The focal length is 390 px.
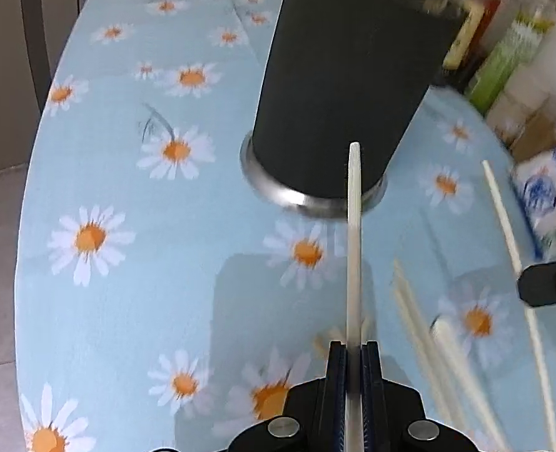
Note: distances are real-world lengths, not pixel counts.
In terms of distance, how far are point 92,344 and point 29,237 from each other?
95mm

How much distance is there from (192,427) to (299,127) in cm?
18.3

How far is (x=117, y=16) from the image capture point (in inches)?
17.08

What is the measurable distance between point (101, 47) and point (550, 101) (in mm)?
498

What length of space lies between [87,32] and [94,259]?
0.338m

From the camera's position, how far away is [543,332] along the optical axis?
9.57 inches

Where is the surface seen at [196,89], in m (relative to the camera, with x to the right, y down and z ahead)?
(-0.082, -0.130, 0.350)

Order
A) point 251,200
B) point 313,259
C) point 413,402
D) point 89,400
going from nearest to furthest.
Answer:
point 413,402
point 89,400
point 313,259
point 251,200

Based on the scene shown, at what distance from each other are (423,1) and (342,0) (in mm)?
93

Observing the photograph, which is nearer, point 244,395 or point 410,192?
point 244,395

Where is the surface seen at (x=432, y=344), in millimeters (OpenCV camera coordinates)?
(98, 76, 226)

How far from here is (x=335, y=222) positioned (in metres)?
0.277

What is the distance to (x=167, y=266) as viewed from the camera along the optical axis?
0.776 ft

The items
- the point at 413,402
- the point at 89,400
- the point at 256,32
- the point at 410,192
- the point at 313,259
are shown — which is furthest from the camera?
the point at 256,32

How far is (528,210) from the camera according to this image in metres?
0.316

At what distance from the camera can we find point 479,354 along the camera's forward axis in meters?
0.227

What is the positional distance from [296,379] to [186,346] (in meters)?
0.065

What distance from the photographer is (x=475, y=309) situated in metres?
0.249

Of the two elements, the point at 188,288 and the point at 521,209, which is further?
the point at 521,209

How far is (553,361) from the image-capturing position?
22.9 cm

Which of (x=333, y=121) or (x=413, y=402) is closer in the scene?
(x=413, y=402)

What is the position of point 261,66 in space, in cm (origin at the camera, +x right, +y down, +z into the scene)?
(-2.4, -17.0, 39.1)

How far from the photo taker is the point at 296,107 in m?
0.224
